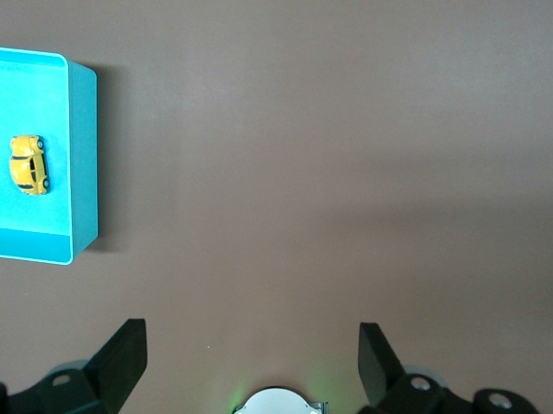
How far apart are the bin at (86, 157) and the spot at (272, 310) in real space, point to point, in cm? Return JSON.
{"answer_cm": 43.2}
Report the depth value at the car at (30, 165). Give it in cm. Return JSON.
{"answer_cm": 60.9}
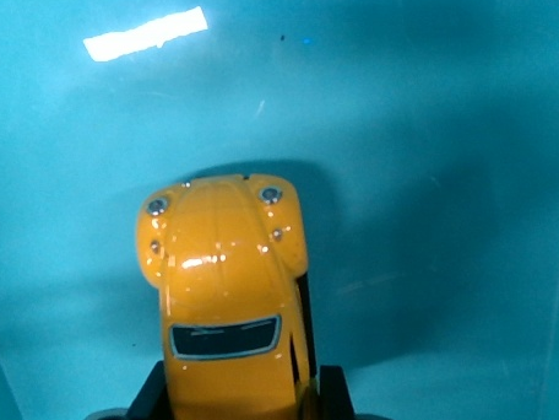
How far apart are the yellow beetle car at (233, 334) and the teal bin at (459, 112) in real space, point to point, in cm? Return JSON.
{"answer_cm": 9.4}
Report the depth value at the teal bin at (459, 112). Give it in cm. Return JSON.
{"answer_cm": 14.5}
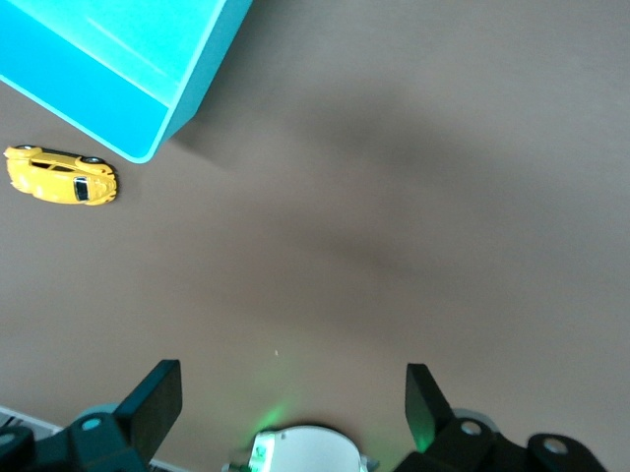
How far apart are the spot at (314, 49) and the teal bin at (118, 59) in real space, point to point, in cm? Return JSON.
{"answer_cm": 17.4}
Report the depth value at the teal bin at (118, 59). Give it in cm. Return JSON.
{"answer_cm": 33.4}
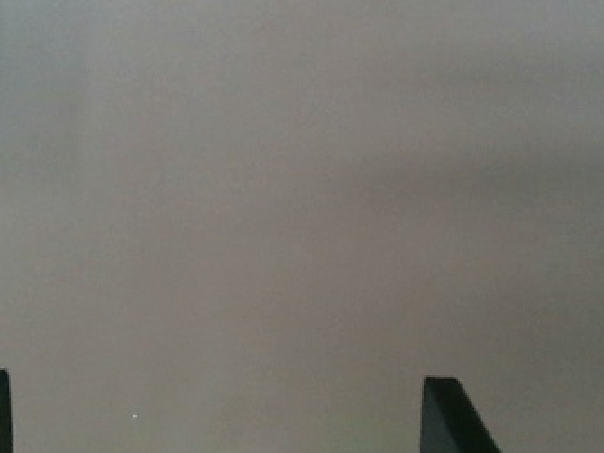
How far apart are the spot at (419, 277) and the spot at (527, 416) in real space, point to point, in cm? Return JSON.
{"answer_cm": 19.5}
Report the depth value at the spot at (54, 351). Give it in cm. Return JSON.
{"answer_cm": 71.6}
